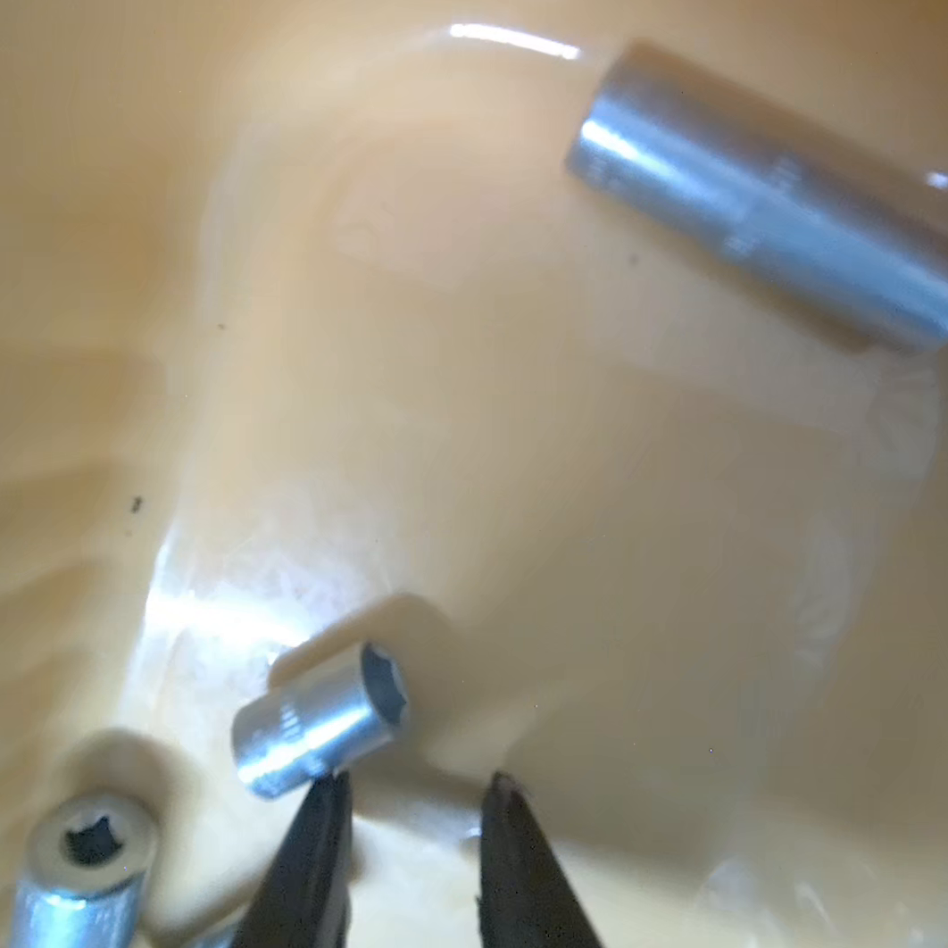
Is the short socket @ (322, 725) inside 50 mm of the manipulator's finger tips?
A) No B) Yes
B) Yes
